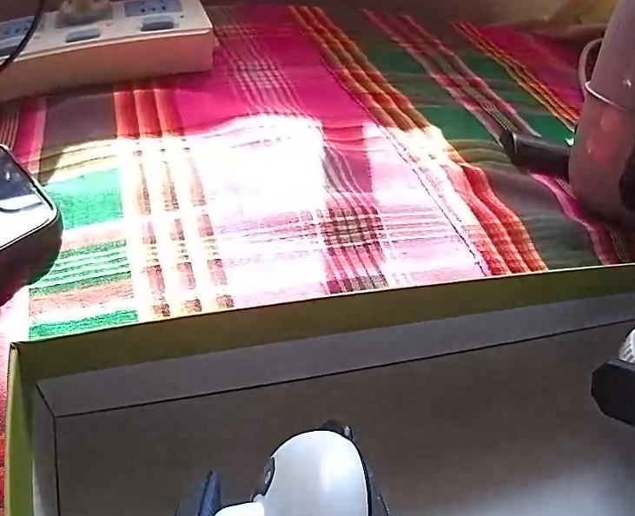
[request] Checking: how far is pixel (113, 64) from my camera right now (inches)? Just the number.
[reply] 10.1
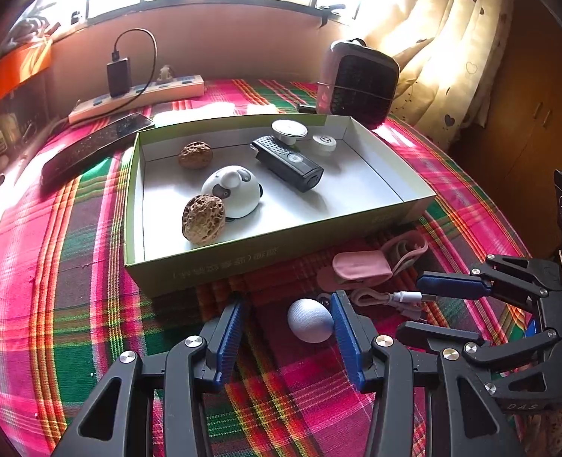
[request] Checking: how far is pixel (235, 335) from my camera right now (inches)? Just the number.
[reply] 3.6
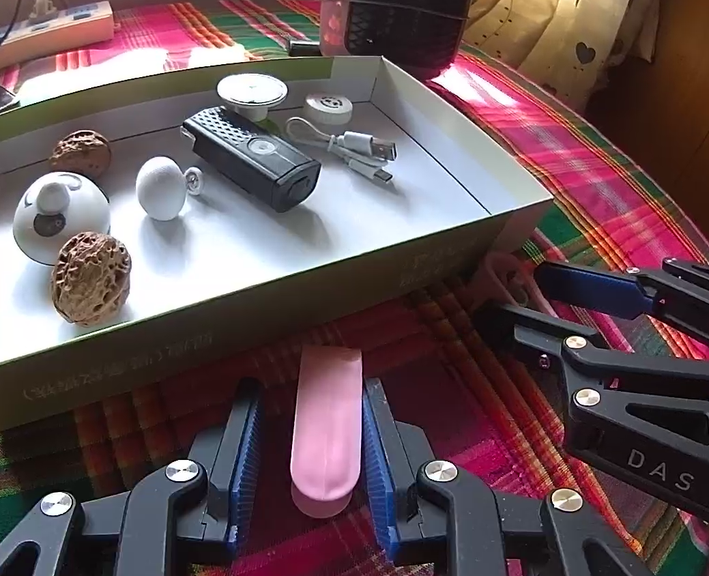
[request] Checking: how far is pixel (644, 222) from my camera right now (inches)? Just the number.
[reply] 10.8
